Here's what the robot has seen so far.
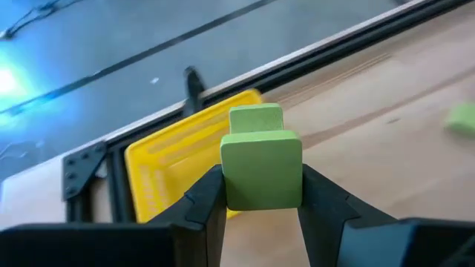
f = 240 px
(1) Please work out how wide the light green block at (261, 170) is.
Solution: Approximately 3.0 centimetres
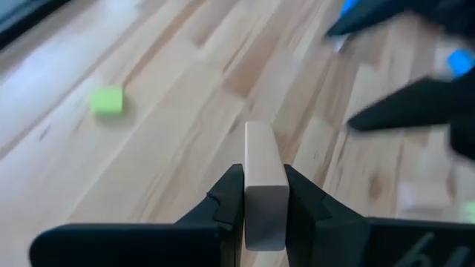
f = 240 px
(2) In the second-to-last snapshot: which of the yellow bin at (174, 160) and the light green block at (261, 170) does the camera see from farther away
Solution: The yellow bin
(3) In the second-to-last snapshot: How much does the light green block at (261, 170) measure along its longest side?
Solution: Approximately 4.5 centimetres
